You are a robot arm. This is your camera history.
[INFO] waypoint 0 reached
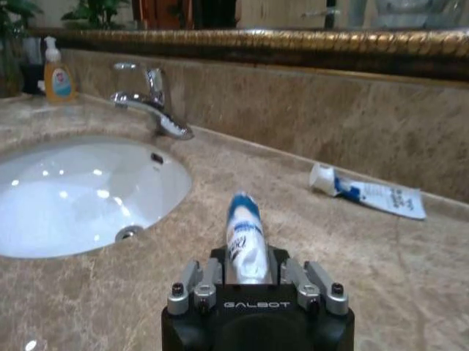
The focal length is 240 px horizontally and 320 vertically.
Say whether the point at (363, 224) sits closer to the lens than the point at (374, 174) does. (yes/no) Yes
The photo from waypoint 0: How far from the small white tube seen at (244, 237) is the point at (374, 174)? 30.6 centimeters
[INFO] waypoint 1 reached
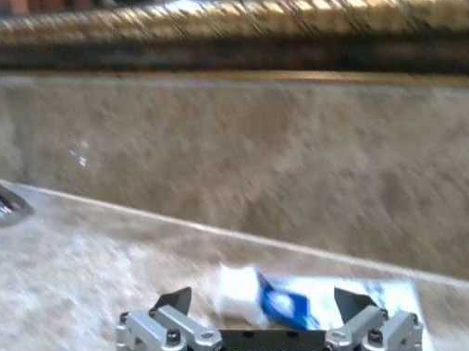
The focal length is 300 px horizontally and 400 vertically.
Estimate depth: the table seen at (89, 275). 29.4 centimeters
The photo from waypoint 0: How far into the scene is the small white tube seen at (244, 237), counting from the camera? 20.8 centimeters
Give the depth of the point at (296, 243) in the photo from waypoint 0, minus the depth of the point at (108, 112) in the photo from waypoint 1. -9.1 centimeters
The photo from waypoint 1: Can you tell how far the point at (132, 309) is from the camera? 25.3 centimeters
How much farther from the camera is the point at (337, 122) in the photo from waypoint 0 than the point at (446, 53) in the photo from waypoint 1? 21.2 centimeters
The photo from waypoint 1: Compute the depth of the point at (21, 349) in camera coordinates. 22.7 centimeters
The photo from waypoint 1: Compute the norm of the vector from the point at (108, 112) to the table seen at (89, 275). 15.3 centimeters
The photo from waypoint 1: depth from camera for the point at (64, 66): 39.3 centimeters
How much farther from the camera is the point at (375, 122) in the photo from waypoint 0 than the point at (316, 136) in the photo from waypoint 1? 11.9 centimeters
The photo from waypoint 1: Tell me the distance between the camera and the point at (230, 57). 28.9 centimeters
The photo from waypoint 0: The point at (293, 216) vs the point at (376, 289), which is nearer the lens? The point at (376, 289)
